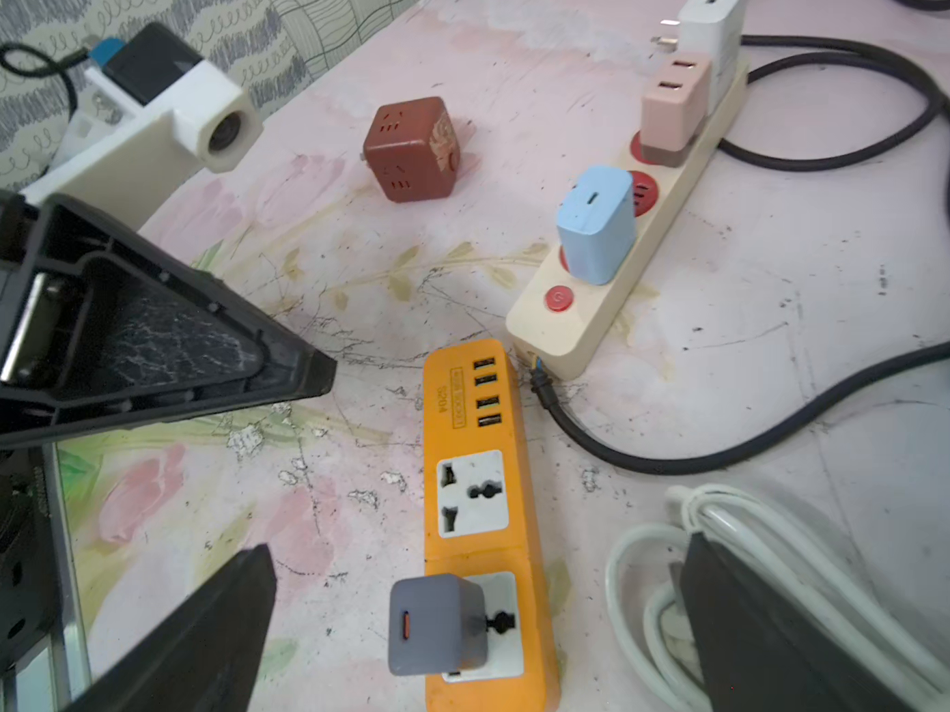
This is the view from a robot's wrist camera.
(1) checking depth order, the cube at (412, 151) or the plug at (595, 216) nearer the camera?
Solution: plug
